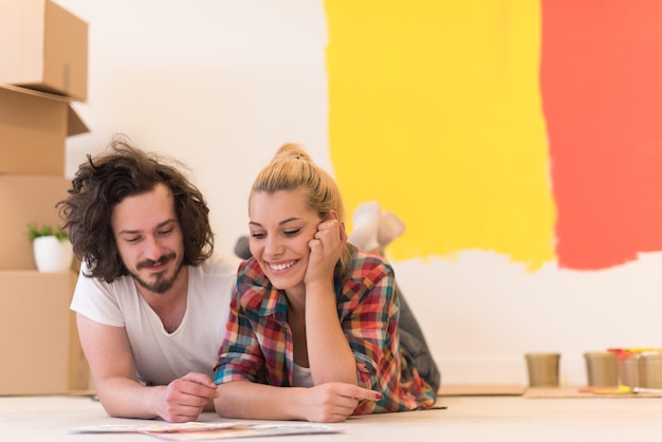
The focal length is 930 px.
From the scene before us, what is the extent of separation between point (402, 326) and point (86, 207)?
1.05 meters

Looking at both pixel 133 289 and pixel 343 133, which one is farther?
pixel 343 133

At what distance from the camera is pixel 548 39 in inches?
135

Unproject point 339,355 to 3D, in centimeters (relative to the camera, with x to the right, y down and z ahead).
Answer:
(2, 25, 169)

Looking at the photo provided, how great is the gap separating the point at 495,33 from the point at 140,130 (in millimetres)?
1426

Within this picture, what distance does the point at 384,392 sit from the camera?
190cm

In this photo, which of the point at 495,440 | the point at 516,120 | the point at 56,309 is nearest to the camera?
the point at 495,440

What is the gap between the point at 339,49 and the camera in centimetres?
358

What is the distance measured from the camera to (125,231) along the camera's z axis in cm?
184

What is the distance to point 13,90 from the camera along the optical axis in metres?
2.93

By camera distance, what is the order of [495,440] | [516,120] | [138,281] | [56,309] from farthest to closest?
[516,120] > [56,309] > [138,281] > [495,440]

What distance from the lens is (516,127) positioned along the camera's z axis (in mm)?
3445

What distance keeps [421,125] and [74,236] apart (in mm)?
1868

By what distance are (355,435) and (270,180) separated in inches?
21.0

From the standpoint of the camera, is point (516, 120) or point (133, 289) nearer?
point (133, 289)

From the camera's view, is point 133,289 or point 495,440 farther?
point 133,289

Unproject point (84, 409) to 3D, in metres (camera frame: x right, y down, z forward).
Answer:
(-0.60, 0.46, 2.24)

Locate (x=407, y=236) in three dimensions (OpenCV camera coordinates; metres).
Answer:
(0.29, 0.06, 3.49)

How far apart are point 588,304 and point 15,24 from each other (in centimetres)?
220

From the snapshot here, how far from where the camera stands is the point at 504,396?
268cm

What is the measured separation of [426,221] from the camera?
3.47m

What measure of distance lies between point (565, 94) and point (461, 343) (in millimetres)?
993

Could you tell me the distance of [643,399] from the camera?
2.44 meters
